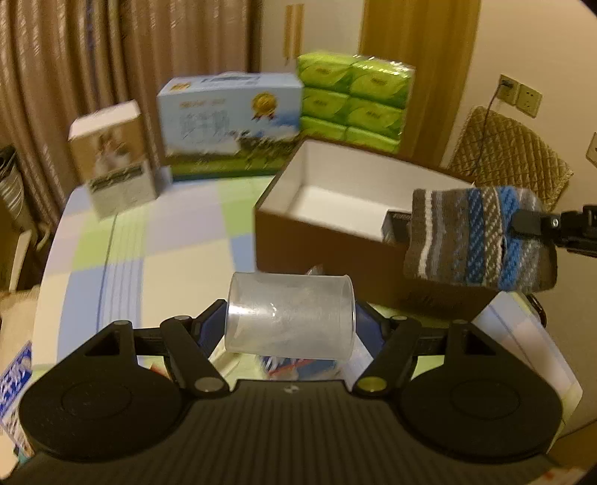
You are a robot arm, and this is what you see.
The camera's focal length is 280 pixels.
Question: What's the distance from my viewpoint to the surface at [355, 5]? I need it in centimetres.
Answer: 51.7

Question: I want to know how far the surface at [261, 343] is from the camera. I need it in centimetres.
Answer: 12.8

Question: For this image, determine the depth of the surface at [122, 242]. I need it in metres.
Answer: 0.428

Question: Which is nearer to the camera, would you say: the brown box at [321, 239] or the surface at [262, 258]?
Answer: brown box at [321, 239]

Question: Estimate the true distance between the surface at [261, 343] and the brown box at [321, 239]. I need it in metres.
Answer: 0.209

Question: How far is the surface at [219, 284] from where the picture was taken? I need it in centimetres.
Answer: 38.9

